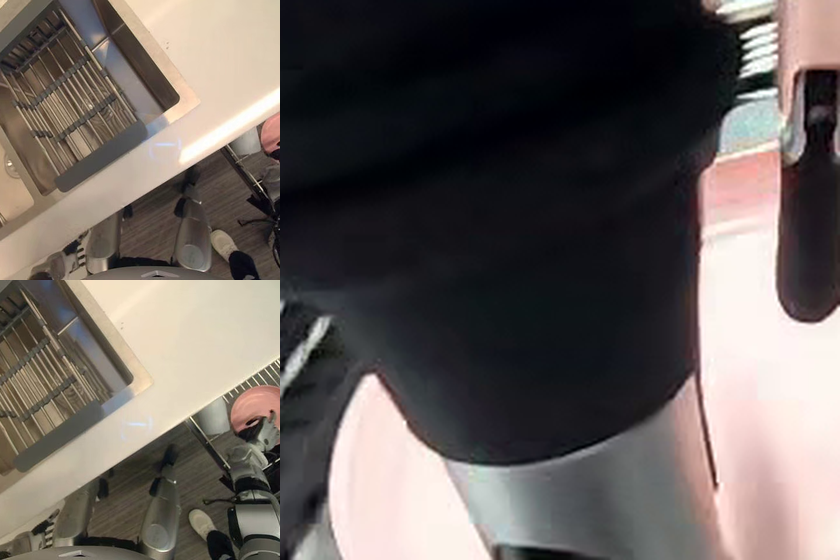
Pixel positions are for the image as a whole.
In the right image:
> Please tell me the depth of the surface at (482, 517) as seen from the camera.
about 71 mm
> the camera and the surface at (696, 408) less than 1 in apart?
no
